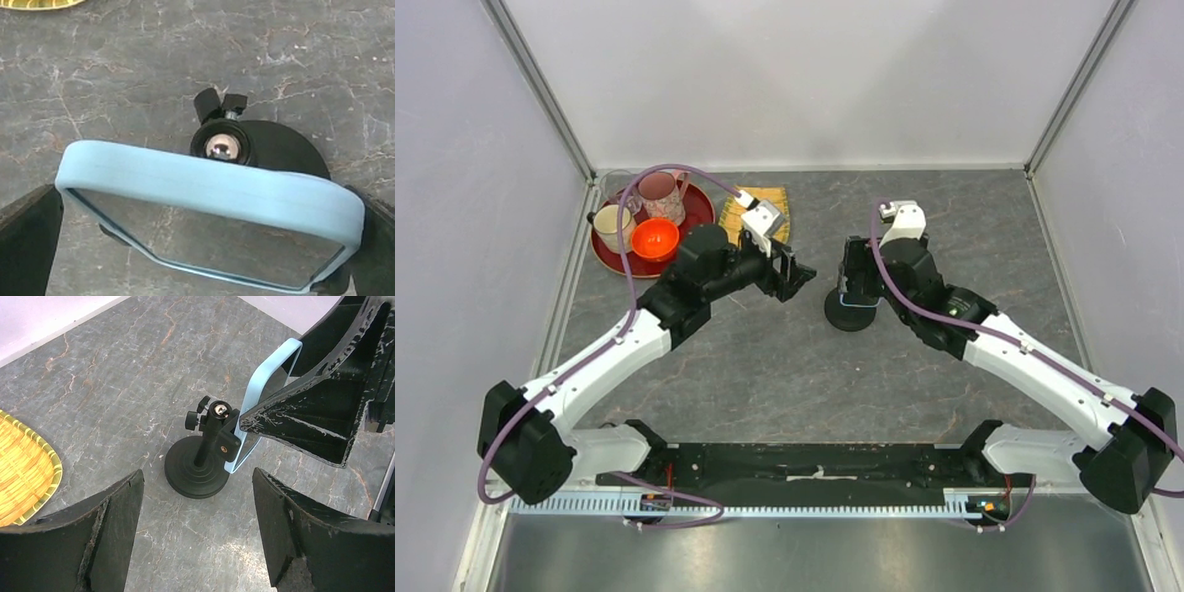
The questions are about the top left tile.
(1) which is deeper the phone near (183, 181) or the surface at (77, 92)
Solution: surface at (77, 92)
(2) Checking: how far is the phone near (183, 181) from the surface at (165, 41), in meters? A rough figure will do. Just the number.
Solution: 0.32
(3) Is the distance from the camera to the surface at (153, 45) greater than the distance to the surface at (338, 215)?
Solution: Yes
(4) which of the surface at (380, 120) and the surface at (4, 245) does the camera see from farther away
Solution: surface at (380, 120)
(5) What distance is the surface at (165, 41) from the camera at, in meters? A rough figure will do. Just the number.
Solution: 0.41
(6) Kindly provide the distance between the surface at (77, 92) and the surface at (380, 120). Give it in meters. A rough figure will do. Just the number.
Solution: 0.25
